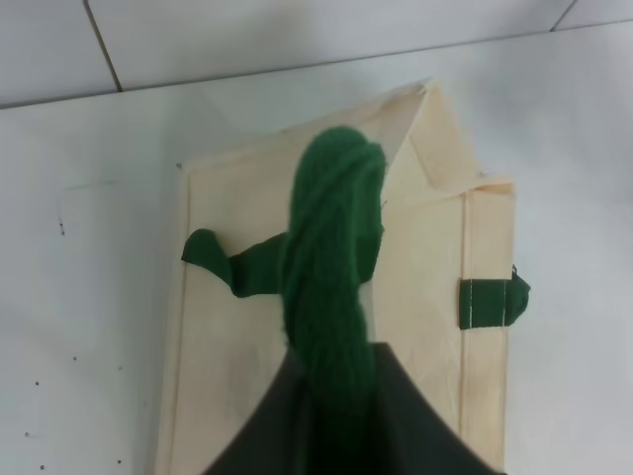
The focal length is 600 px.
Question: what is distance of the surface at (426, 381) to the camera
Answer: 44.5 centimetres.

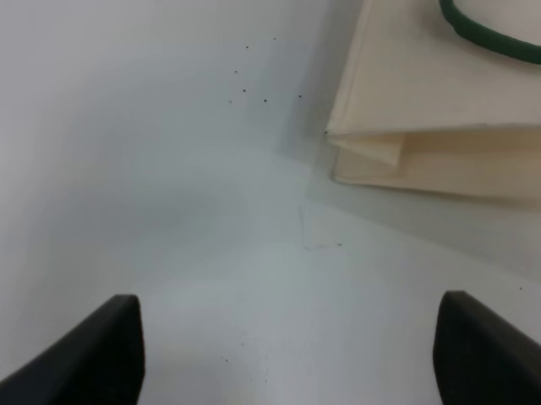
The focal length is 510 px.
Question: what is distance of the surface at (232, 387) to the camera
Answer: 32.5 centimetres.

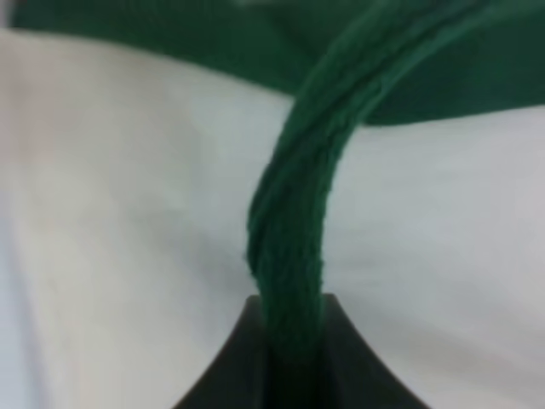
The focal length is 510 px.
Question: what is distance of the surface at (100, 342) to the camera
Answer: 19.7 centimetres.

